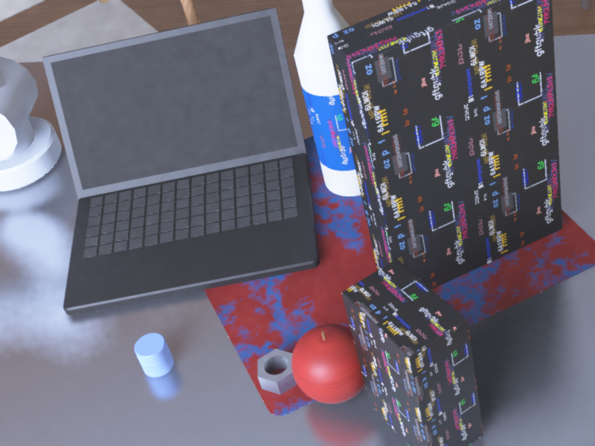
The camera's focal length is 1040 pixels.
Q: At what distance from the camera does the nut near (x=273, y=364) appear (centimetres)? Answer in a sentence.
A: Relative to the camera, the nut near (x=273, y=364) sits at a depth of 107.3 centimetres.
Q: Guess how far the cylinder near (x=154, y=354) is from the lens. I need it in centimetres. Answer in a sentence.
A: From the viewpoint of this photo, the cylinder near (x=154, y=354) is 108.4 centimetres away.
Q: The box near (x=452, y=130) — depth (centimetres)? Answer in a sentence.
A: In camera coordinates, the box near (x=452, y=130) has a depth of 99.7 centimetres.
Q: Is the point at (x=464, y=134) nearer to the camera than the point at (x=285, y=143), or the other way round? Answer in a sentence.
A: Comparing the point at (x=285, y=143) and the point at (x=464, y=134), the smaller distance from the camera belongs to the point at (x=464, y=134).
